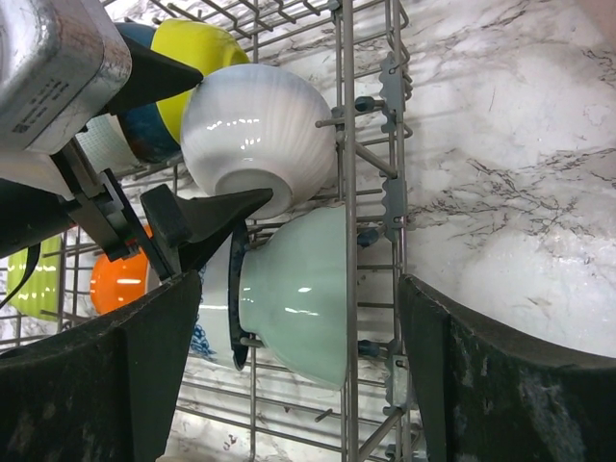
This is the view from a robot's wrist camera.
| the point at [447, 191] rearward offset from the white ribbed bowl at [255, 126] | 6.3 cm |
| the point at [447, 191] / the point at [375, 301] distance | 10.8 cm |
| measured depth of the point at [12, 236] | 17.0 cm |
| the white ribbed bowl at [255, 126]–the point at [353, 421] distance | 17.4 cm |
